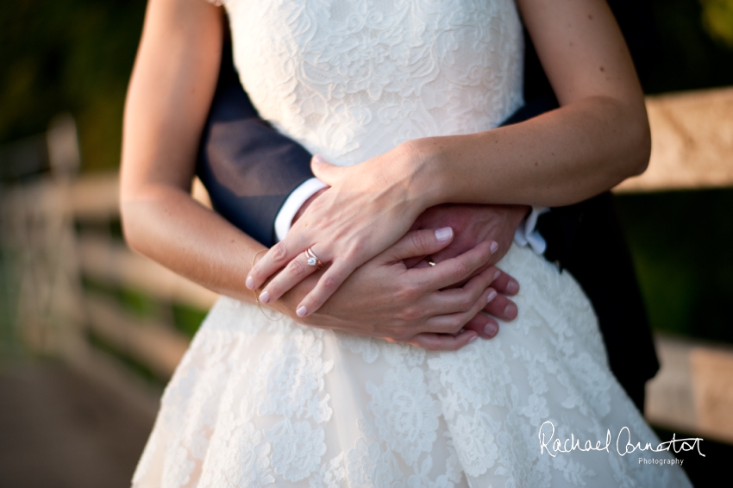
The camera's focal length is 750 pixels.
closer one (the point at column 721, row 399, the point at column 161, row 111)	The point at column 161, row 111
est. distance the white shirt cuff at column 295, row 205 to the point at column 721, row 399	60.8 cm
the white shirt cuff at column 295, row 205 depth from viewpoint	67.8 cm
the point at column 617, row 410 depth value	72.3 cm
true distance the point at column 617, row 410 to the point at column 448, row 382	18.7 cm
